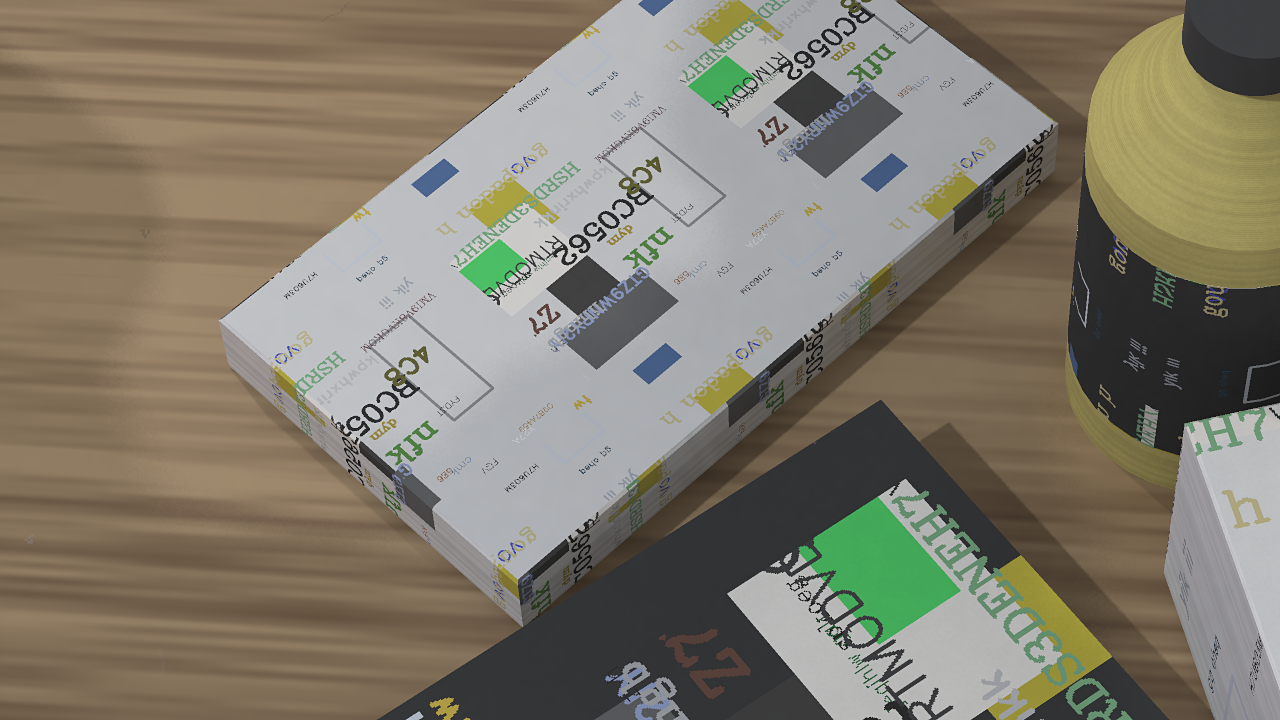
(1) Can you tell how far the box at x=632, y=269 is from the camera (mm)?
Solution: 976
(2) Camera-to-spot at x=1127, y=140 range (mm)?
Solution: 883
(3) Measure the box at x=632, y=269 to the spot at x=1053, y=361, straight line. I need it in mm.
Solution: 104
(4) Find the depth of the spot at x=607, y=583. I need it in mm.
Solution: 928
